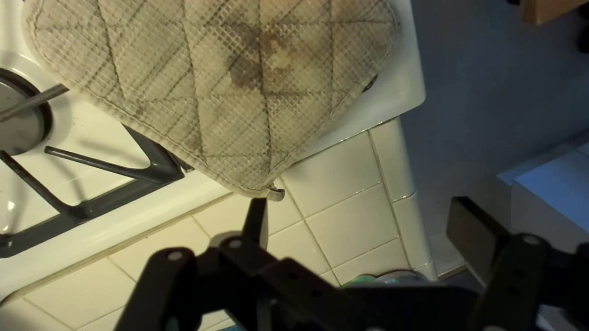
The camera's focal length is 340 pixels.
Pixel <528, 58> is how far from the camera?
1.457 meters
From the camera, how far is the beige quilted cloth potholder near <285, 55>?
0.235 meters
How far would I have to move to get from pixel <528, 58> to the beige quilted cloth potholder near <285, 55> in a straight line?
1.630 meters
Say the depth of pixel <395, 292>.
0.094 meters
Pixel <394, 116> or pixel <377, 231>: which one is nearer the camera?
Pixel <394, 116>
